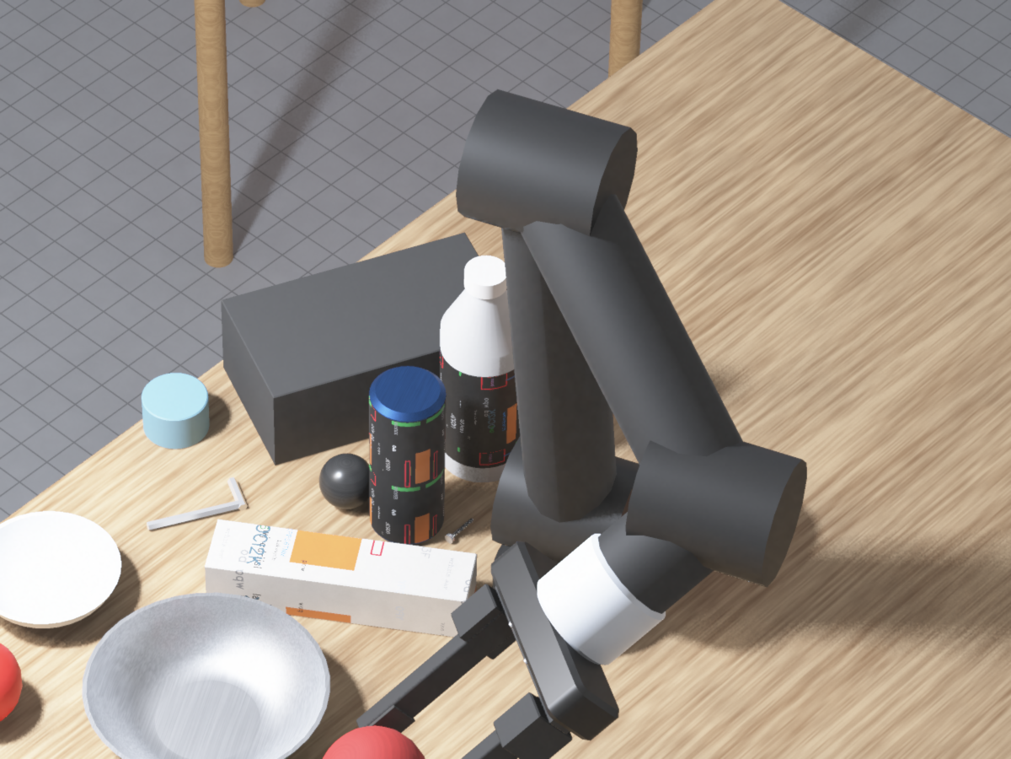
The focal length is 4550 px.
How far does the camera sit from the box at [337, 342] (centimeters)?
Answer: 326 cm
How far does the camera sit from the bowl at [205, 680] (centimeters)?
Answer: 312 cm
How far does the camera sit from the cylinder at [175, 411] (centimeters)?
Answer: 326 cm
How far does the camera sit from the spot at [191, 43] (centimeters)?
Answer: 459 cm
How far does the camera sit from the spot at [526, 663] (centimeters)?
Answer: 279 cm
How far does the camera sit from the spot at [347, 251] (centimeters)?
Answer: 439 cm
